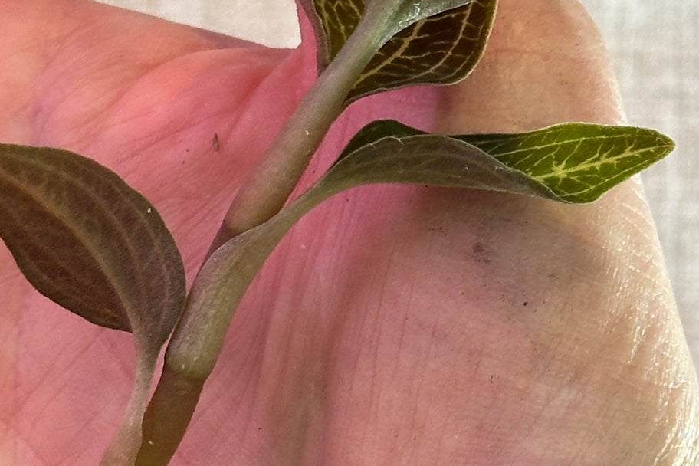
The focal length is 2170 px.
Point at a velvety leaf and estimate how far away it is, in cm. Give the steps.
Location: (431, 168)
Edges: (191, 292), (657, 132)
Size in pixels = √((657 − 191)² + (292 − 132)²) = 493 px
True size ≈ 4.5 cm
Depth = focal length × true size / size in pixels = 2170 × 4.5 / 493 = 19.8 cm
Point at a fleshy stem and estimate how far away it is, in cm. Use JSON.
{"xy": [165, 400], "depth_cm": 20.3}
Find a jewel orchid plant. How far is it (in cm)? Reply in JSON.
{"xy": [126, 271], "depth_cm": 19.7}
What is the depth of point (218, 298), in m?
0.202
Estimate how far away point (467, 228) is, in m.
0.213
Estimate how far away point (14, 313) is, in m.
0.233
